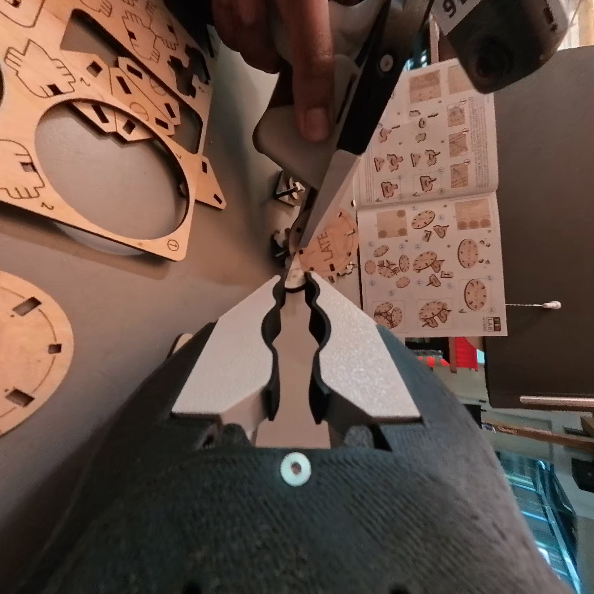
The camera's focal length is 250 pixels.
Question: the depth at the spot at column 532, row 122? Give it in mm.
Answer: 329 mm.

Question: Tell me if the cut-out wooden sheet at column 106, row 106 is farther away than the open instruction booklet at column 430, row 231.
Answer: Nope.

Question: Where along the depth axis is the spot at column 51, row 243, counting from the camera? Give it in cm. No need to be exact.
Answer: 9 cm.

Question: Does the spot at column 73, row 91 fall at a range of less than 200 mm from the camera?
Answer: Yep.

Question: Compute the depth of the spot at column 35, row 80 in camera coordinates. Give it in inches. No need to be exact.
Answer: 3 in.

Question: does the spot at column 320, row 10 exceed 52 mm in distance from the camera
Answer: Yep.

